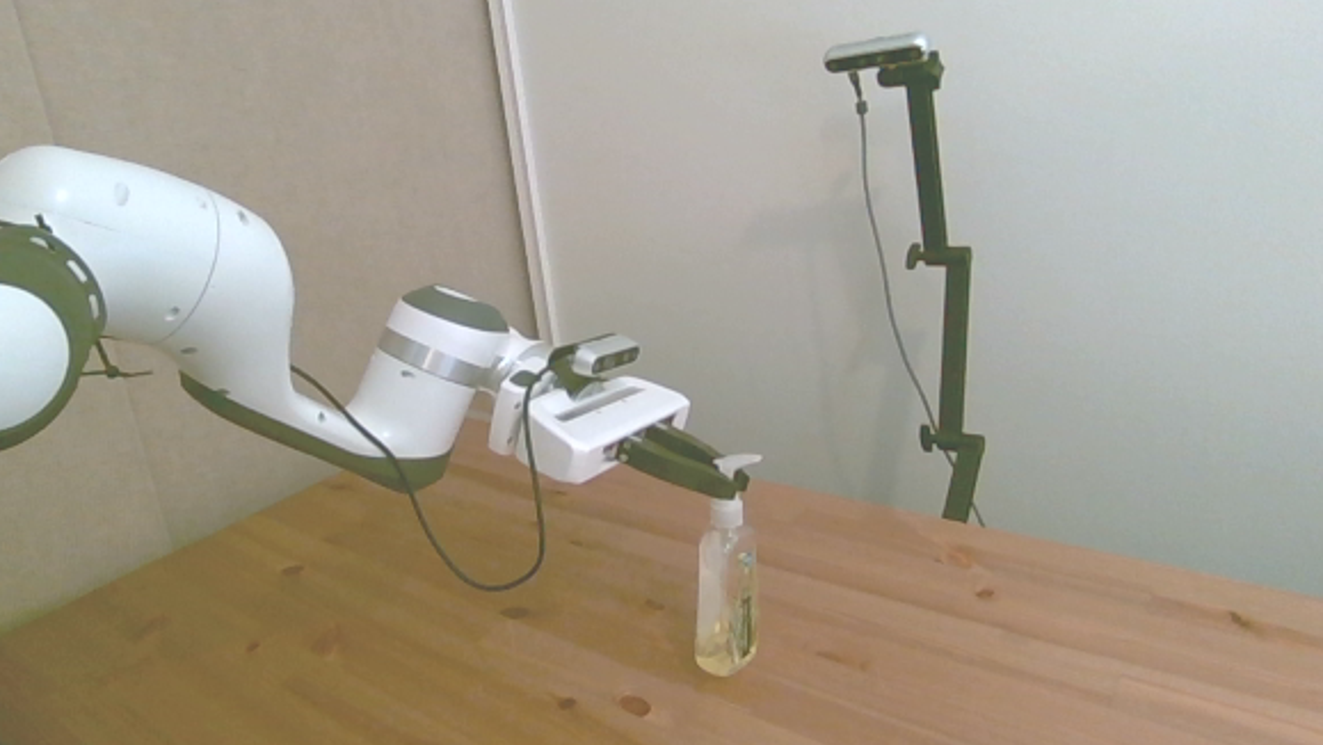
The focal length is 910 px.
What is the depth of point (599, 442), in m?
0.734
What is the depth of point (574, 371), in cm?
81.9
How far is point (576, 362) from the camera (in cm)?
81.9
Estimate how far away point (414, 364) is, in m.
0.752
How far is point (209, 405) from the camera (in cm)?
63.4
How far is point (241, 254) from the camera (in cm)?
58.8
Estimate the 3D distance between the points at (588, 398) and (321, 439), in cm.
23.5
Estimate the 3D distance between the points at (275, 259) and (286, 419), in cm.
12.8
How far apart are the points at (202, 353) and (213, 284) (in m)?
0.055
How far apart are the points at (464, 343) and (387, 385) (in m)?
0.073
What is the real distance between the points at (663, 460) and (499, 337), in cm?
17.9
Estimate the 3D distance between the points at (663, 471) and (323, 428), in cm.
27.6
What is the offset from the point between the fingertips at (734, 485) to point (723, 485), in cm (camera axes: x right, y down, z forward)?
-1.1, -0.2, -1.2
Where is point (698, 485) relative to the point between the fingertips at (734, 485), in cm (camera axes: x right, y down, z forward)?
-3.1, -0.1, -0.3
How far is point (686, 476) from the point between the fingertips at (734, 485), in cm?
4.1
